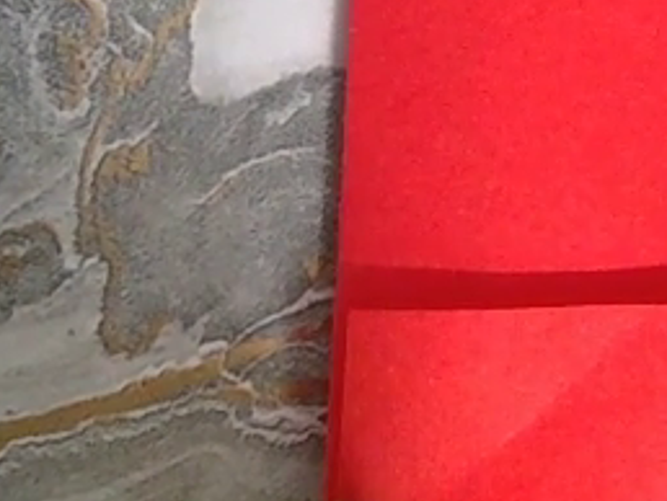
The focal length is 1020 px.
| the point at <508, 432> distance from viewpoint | 3.8 in. |
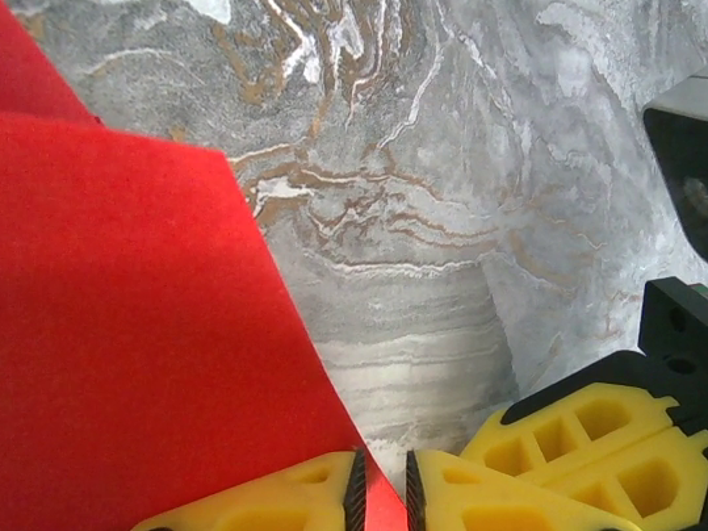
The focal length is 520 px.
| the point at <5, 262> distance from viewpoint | 2.1 in. |
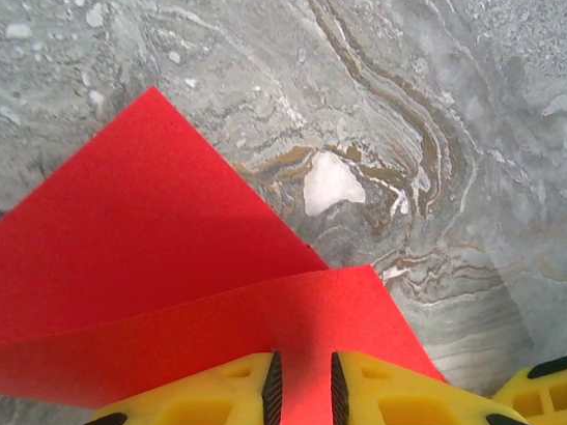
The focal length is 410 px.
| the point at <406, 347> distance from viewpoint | 5.2 in. |
